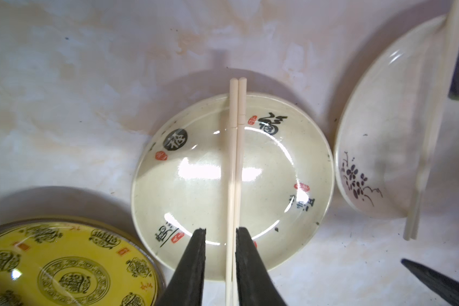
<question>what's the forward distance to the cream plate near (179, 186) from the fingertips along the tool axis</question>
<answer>The cream plate near (179, 186): 4.7cm.</answer>
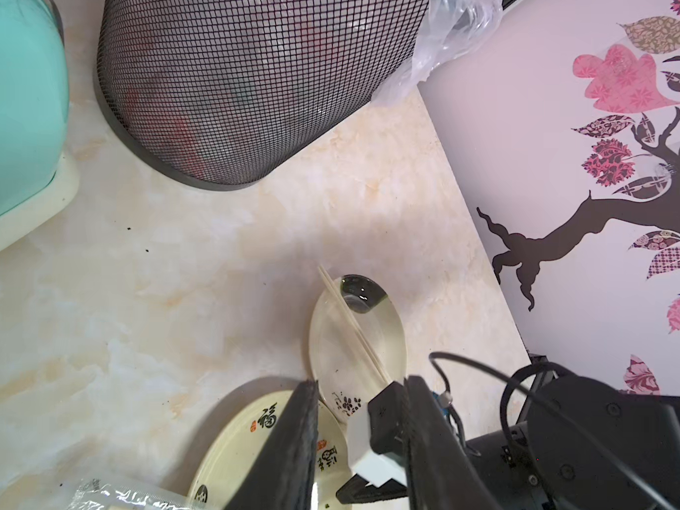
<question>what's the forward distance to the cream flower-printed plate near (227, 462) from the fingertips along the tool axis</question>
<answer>The cream flower-printed plate near (227, 462): 8.1cm.</answer>
